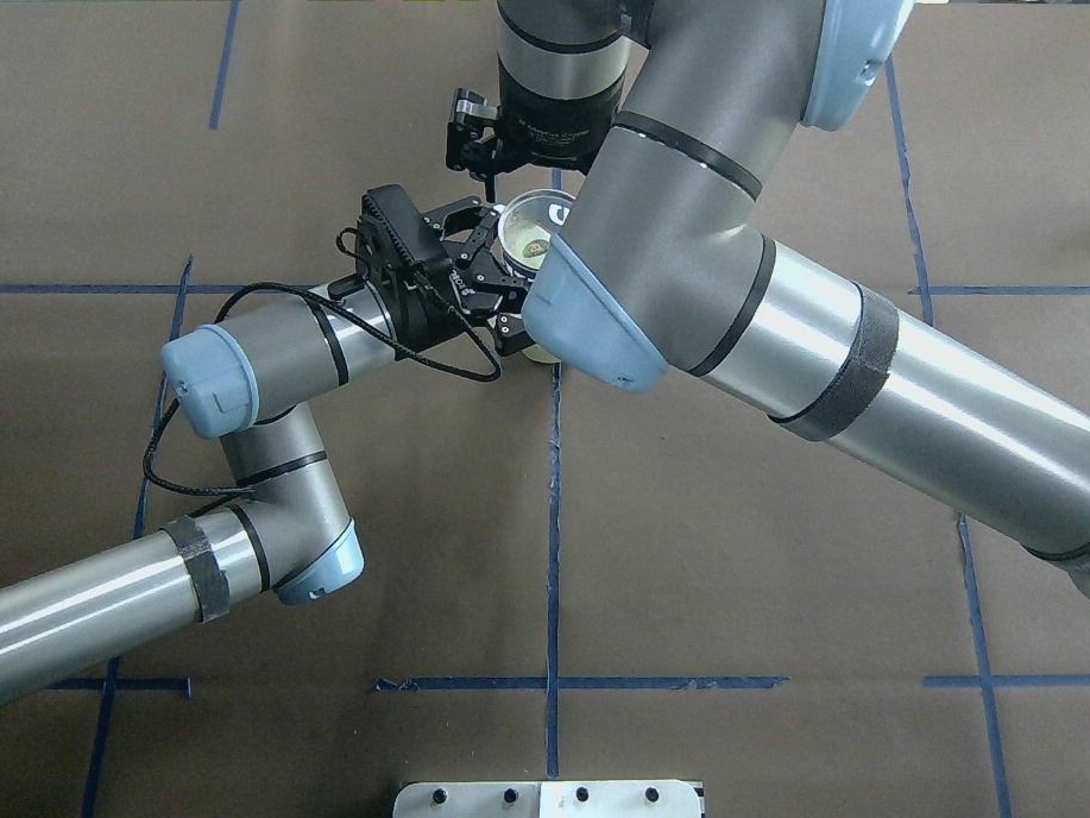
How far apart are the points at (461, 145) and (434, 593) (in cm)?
42.7
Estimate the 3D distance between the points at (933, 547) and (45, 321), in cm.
93.6
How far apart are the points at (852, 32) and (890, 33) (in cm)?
1.6
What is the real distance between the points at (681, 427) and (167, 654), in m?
0.53
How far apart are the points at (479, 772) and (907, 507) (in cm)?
47.5
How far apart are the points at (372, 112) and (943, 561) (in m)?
0.79
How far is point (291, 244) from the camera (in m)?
0.92
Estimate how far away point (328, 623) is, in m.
0.77
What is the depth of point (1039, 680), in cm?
76.2
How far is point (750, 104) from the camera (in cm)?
34.8
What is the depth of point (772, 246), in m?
0.38
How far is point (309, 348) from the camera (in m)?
0.59
